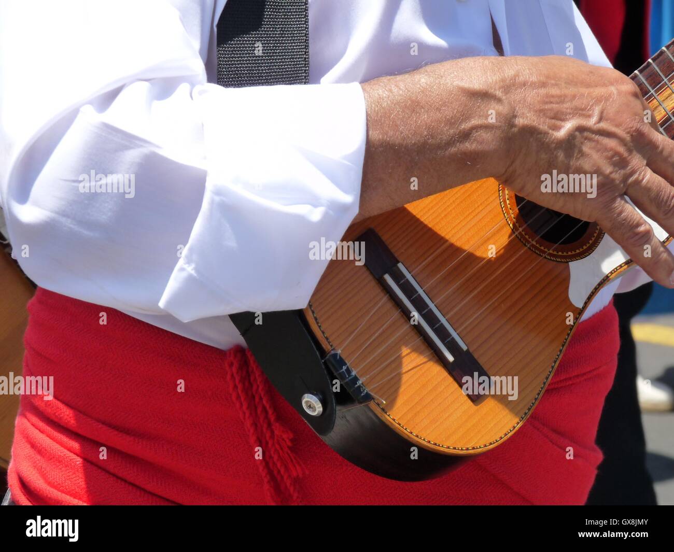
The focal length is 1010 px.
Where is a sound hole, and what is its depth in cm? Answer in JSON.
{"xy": [550, 223], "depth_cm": 67.6}
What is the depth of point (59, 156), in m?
0.51
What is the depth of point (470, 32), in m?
0.65
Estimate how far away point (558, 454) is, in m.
0.70
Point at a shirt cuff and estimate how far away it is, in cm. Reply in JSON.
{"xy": [269, 196], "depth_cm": 51.8}
